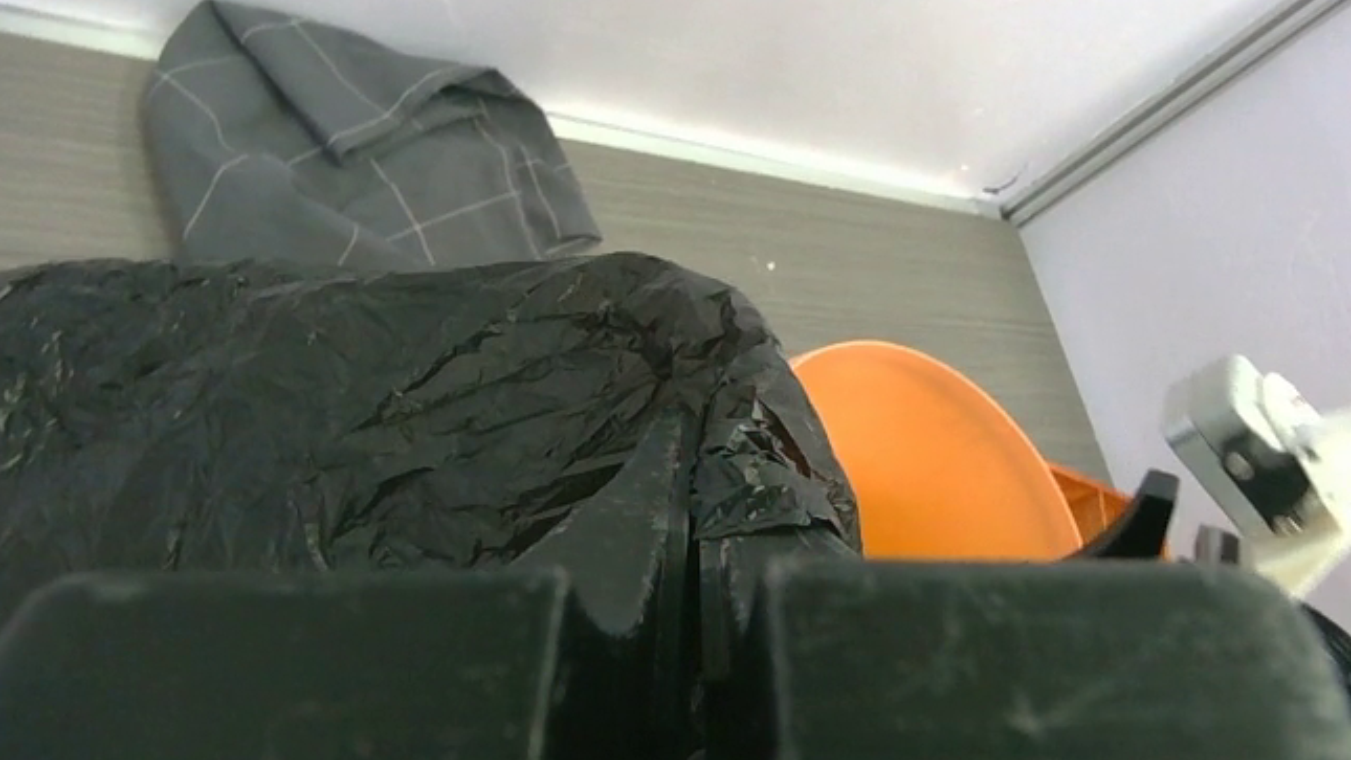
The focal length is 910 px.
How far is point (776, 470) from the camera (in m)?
0.110
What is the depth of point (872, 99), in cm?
88.3
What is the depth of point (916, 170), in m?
1.010
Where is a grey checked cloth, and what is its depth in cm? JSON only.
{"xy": [355, 155], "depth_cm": 63.5}
